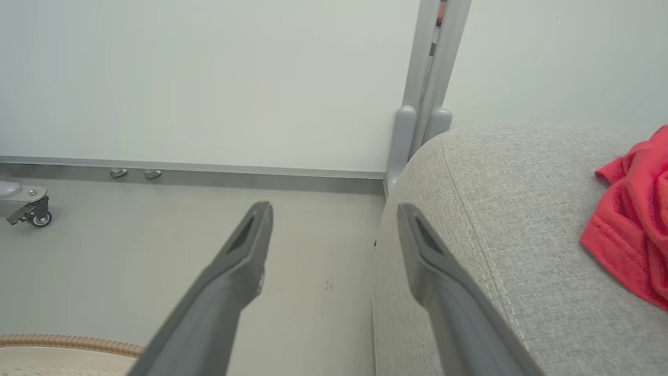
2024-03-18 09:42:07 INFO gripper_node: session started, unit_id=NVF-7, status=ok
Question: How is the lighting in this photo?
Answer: Bright and even

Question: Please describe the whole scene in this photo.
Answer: Two grey gripper fingers reach up from the bottom edge over a plain pale floor. On the right is a light grey fabric-covered piece of furniture with a crumpled red cloth on it. White panels with grey metal frames stand in the background, and a caster wheel is visible at the left.

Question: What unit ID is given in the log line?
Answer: NVF-7

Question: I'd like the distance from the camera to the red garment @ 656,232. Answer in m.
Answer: 0.151m

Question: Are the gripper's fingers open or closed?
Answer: Open

